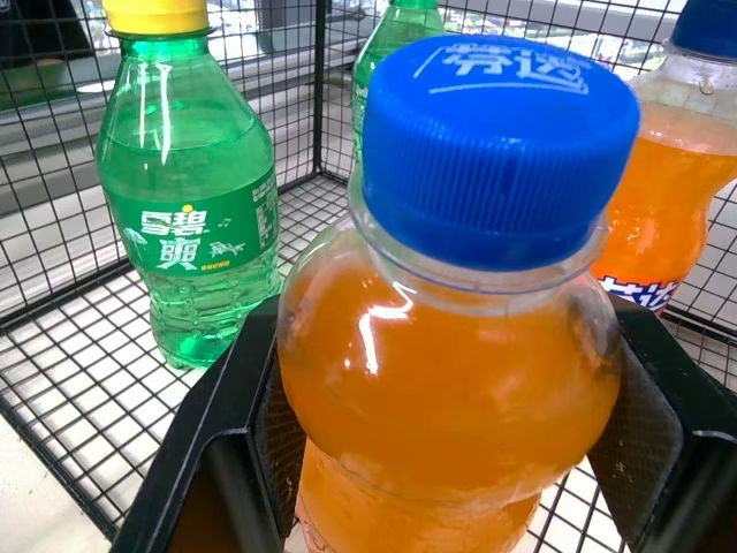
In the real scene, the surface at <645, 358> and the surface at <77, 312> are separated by 10.3 inches, point to point.
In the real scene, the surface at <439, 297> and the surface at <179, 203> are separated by 4.6 inches, point to point.
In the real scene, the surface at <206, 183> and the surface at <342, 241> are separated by 4.0 inches, point to point.
